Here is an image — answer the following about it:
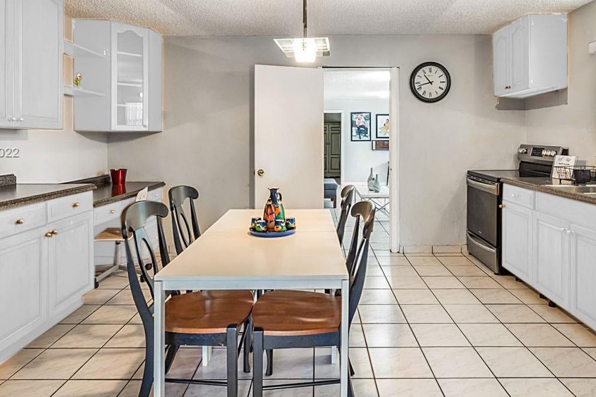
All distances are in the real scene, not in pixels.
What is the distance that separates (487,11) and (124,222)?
3.46 m

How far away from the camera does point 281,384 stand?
8.05ft

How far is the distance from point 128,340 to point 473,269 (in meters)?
3.03

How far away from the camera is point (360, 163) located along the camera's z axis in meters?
11.2

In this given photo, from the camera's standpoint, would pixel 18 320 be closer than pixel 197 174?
Yes

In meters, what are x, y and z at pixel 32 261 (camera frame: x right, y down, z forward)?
(-1.46, 0.34, 2.68)

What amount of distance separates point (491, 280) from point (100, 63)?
3944 millimetres

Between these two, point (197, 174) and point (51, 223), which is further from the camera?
point (197, 174)

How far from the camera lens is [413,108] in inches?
193

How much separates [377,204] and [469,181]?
3093 millimetres

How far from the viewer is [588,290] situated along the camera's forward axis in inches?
113

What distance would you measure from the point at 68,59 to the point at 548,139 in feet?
14.7

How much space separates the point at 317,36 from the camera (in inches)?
188

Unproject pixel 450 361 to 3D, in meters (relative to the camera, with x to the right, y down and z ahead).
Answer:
(0.83, 0.88, 2.65)

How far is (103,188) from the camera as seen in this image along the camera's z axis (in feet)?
14.7

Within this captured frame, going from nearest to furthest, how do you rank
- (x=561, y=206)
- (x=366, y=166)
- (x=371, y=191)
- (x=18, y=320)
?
1. (x=18, y=320)
2. (x=561, y=206)
3. (x=371, y=191)
4. (x=366, y=166)

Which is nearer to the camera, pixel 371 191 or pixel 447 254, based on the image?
pixel 447 254

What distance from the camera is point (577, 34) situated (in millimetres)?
3865

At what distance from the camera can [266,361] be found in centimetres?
269

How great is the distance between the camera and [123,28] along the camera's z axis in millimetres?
4242

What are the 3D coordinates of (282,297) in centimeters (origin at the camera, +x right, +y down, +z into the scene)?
(-7, 48, 237)

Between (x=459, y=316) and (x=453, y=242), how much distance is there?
1.90 metres

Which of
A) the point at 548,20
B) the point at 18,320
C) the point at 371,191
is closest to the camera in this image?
the point at 18,320
